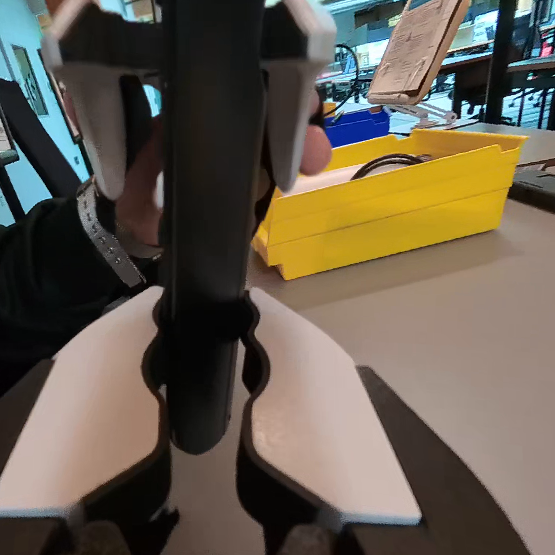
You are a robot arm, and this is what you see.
Camera distance of the spot at pixel (x=112, y=223)? (in millimetres)
Answer:
244
Looking from the camera, how much further away is the spot at pixel (x=448, y=72) than the spot at pixel (x=41, y=516)? (in millimetres)
Answer:
4075
Figure out whether the spot at pixel (x=346, y=521) or the spot at pixel (x=16, y=301) is nearer the camera.
Answer:
spot at pixel (x=346, y=521)
What distance is the spot at pixel (x=21, y=337) from the camera at? (in millimetres)
Answer:
306
How far is the spot at pixel (x=186, y=265) from where the picture was taken? (in millimetres)
Answer:
94
